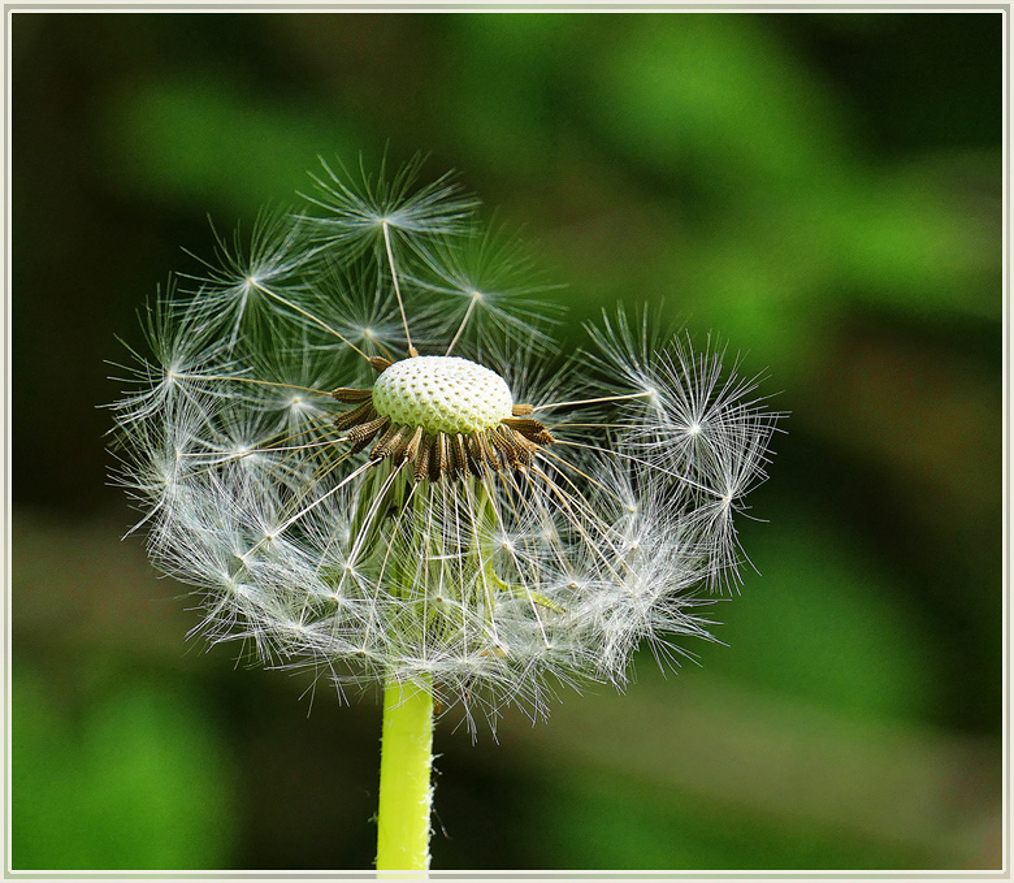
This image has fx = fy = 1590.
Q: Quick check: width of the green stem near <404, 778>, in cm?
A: 0.3 cm
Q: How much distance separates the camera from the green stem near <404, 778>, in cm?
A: 10.5 cm
